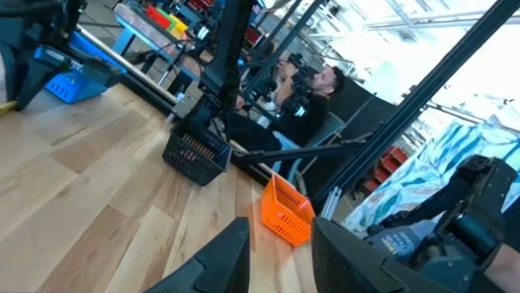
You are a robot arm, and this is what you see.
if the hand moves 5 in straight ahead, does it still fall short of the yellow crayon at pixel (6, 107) Yes.
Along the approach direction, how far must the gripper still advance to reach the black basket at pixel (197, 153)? 41.2 cm.
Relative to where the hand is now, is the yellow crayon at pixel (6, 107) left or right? Left.
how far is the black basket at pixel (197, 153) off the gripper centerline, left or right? Left by 10.7 cm.
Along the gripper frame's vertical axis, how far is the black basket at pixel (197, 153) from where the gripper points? Down by 8.8 cm.
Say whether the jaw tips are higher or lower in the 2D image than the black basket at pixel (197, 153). Lower.
